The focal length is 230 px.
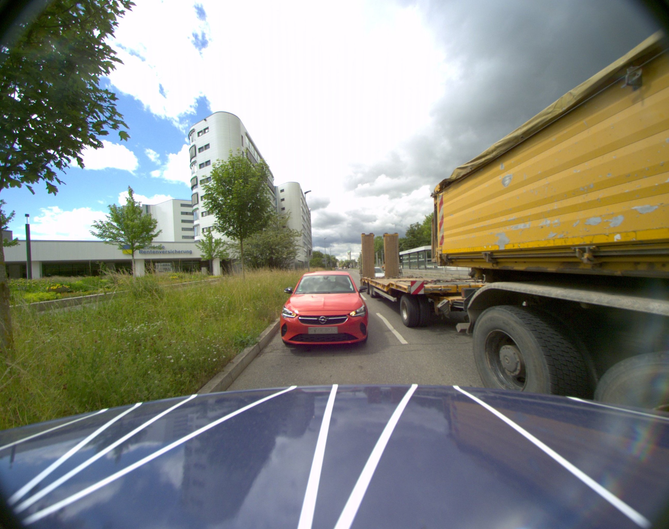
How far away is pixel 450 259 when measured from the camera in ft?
10.4

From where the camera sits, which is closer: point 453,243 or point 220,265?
point 453,243

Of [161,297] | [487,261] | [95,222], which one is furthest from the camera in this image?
[95,222]

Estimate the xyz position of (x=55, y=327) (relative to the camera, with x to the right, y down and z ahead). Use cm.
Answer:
(-561, 120, 471)

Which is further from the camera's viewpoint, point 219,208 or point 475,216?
point 219,208

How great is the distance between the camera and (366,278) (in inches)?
571

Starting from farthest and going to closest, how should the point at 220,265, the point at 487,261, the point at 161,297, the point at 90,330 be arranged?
the point at 220,265
the point at 161,297
the point at 90,330
the point at 487,261

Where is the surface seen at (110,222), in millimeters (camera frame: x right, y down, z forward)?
(-15056, -2956, 15716)

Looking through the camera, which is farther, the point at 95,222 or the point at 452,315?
the point at 95,222

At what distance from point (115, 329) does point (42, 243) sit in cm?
3865

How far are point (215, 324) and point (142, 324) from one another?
4.95ft

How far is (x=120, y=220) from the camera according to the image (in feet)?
50.4

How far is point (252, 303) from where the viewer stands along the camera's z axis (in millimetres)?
7309

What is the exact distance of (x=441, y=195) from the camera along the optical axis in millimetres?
3249

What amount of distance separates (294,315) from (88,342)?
154 inches

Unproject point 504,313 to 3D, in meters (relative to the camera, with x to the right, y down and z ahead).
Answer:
(1.98, 0.55, 2.77)

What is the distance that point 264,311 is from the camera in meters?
6.80

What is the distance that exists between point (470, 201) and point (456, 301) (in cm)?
324

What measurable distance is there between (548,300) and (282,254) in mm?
18453

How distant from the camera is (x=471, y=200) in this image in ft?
8.55

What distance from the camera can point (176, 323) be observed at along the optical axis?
5.20m

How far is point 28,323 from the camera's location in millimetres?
4974

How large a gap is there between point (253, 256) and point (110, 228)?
8995 mm
